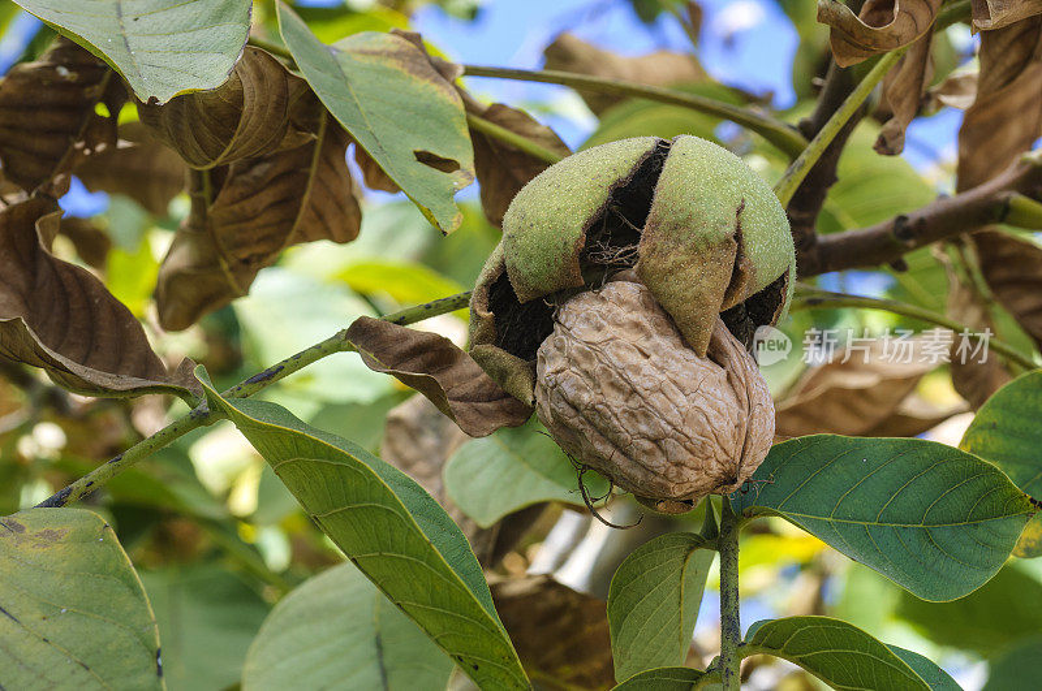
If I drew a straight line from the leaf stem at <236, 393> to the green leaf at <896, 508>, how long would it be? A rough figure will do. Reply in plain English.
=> Just about 12 cm.
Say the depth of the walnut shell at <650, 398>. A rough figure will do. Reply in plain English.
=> The depth is 24 cm.
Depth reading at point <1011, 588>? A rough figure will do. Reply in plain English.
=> The camera is 44 cm from point <1011, 588>.
